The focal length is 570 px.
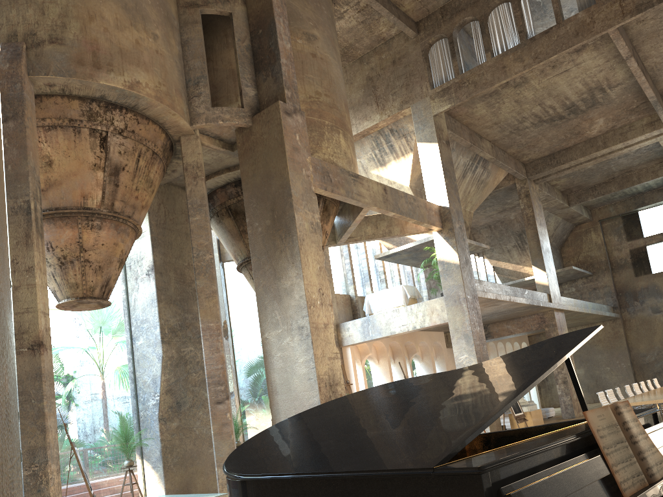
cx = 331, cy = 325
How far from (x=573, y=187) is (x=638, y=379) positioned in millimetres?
9792

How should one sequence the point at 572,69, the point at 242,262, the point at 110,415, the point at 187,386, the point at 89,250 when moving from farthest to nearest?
the point at 110,415 > the point at 572,69 > the point at 242,262 > the point at 187,386 > the point at 89,250

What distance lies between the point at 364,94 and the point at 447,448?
16.9 meters

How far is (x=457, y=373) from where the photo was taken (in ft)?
7.04

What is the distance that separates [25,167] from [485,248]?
1536 centimetres

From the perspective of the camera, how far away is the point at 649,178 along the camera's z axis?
76.2 feet

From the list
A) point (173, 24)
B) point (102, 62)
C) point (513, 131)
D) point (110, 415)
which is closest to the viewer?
point (102, 62)

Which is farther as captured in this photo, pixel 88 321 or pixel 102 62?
pixel 88 321

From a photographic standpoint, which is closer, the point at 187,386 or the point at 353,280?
the point at 187,386

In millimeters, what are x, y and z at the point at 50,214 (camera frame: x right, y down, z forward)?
(-4151, -1637, 8396)

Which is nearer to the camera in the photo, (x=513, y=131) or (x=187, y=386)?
(x=187, y=386)

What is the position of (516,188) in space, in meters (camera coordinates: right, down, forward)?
(6.91, -5.09, 21.19)

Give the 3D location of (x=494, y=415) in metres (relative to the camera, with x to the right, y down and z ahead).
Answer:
(0.42, 0.23, 1.46)

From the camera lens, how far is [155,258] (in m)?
11.0

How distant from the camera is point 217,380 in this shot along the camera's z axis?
900cm

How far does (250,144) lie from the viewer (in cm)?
961

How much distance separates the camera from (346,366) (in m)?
17.5

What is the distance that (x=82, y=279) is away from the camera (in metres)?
8.76

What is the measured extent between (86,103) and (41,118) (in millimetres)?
644

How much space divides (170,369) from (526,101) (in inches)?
496

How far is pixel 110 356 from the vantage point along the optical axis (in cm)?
4631

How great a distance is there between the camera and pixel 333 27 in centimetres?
1313

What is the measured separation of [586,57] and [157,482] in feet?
47.1
